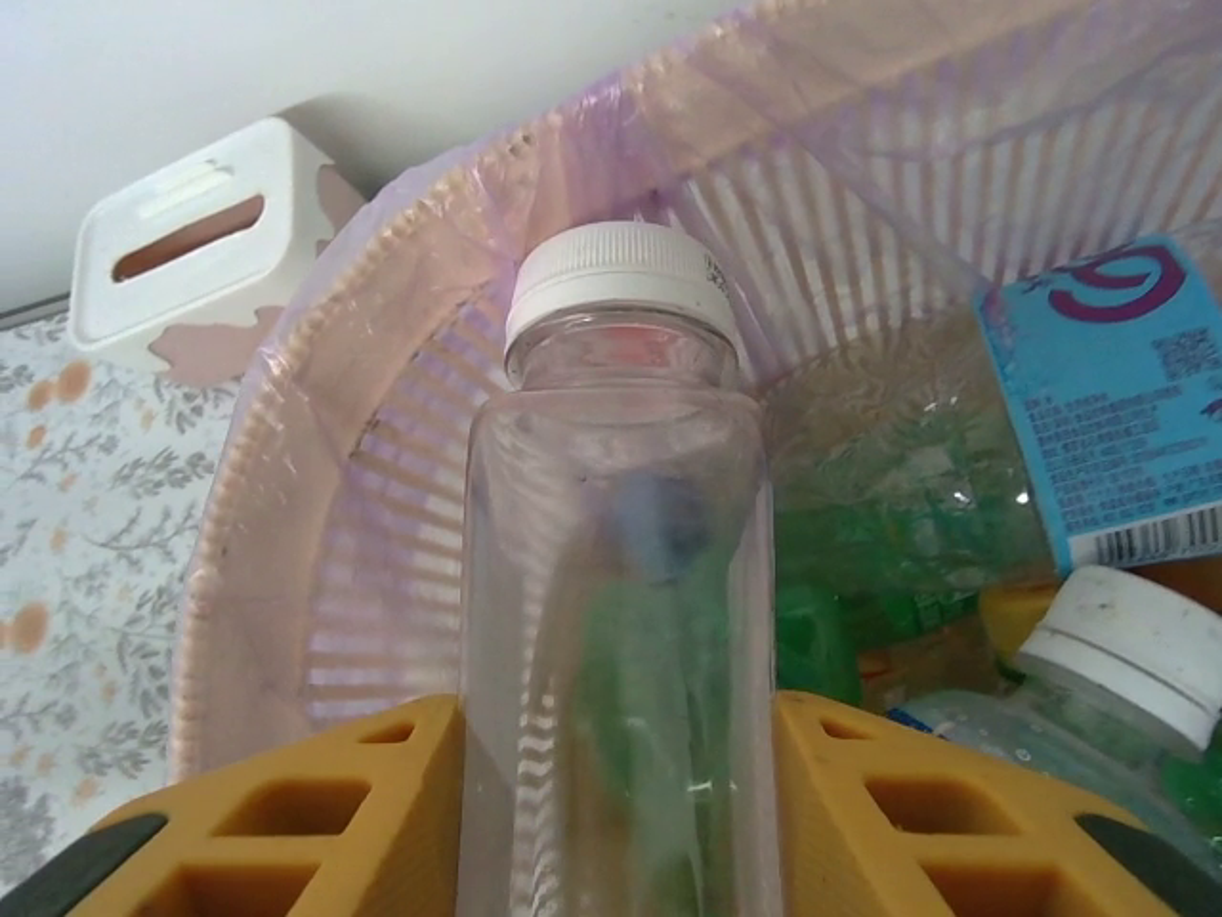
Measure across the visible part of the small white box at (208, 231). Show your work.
Real size ≈ 19.7 cm
Opposite edges: (115, 362), (286, 123)
Size in pixels = √((286 - 115)² + (362 - 123)²) = 294 px
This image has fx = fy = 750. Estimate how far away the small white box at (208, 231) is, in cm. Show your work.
Depth = focal length · real size / size in pixels = 750 · 19.7 / 294 = 50.3 cm
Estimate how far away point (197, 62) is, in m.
0.47
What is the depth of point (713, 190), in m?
0.12
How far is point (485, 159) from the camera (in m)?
0.11
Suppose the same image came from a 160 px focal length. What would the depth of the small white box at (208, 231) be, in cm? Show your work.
Depth = focal length · real size / size in pixels = 160 · 19.7 / 294 = 10.7 cm
